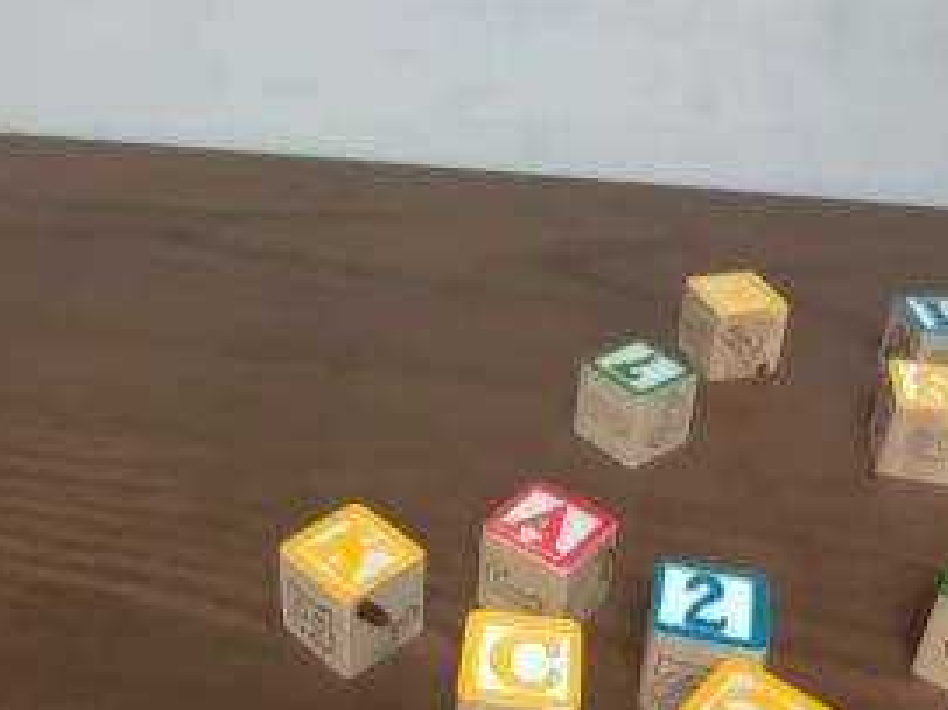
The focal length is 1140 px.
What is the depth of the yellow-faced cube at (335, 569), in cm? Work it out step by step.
True span ≈ 4.2 cm
Edges: (297, 531), (403, 637)
Span in the image = sqrt((403 - 297)^2 + (637 - 531)^2) = 150 px
Depth = focal length * true span / span in the image = 1140 * 4.2 / 150 = 31.9 cm
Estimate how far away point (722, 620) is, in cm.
29.3
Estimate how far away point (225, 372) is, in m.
0.449
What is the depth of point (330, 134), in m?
0.629
